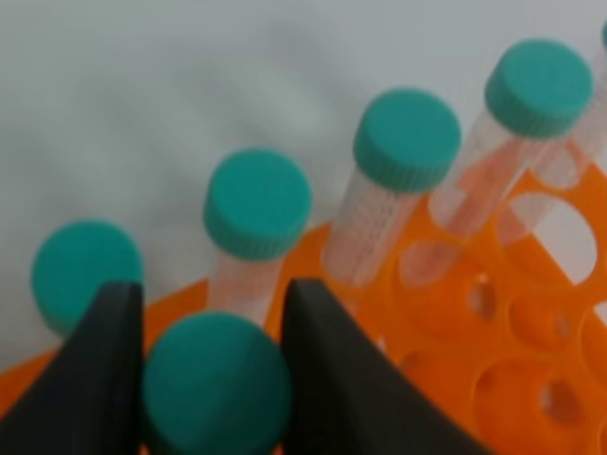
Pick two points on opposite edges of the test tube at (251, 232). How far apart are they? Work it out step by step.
Physical span ≈ 1.5 cm
Endpoints: (203, 217), (292, 246)
Apparent span = √((292 - 203)² + (246 - 217)²) = 94 px
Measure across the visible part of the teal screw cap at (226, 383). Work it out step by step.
Physical span ≈ 1.8 cm
Endpoints: (142, 383), (290, 383)
Apparent span = 290 - 142 = 148 px
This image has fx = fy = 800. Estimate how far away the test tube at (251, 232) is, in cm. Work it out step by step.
Distance = focal length × physical span / apparent span = 800 × 1.5 / 94 = 12.8 cm
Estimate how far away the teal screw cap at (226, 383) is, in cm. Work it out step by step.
Distance = focal length × physical span / apparent span = 800 × 1.8 / 148 = 9.7 cm
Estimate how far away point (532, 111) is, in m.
0.148
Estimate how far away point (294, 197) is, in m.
0.130
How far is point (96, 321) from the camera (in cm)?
10.0
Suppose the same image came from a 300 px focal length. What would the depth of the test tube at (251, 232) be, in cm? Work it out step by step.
Distance = focal length × physical span / apparent span = 300 × 1.5 / 94 = 4.8 cm
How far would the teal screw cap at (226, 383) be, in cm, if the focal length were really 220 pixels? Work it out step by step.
Distance = focal length × physical span / apparent span = 220 × 1.8 / 148 = 2.7 cm
